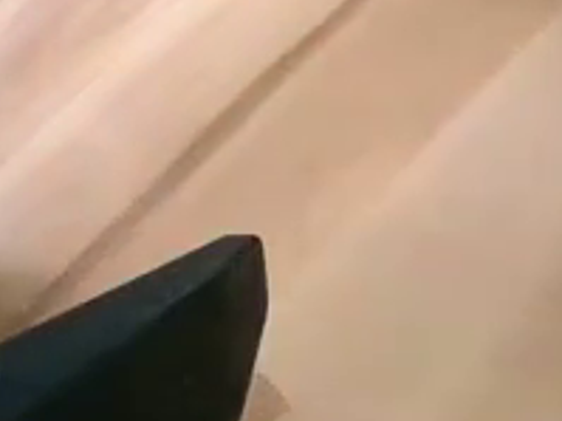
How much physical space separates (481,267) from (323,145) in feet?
0.176

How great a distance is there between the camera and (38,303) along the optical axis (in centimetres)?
26.5

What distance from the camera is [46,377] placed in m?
0.078

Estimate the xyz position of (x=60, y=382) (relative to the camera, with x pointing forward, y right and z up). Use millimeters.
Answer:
(77, -16, -13)

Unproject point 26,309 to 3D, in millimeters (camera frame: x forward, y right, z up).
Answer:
(265, -63, -25)

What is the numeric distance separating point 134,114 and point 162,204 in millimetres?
28

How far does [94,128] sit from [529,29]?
4.80 inches

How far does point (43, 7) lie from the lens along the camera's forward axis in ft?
0.933

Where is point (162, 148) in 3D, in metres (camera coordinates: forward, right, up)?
(0.263, -0.030, 0.017)

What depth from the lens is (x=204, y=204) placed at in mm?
256

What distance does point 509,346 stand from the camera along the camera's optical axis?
0.731 ft

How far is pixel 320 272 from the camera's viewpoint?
0.242m

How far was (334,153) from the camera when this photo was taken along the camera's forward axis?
9.74 inches

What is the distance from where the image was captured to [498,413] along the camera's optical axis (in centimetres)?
22.1

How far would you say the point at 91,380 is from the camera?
0.260 feet

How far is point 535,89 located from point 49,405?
7.27 inches
